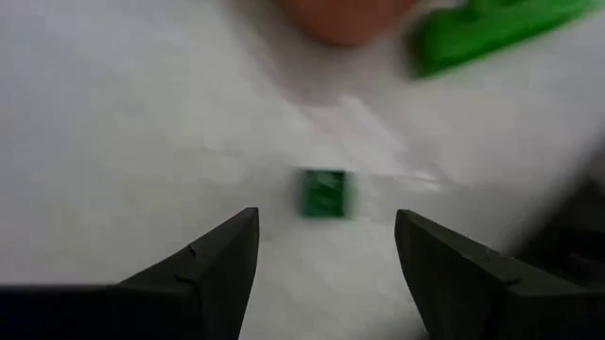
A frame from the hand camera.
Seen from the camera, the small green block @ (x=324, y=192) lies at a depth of 21 cm.
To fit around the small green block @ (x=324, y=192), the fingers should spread 3 cm.
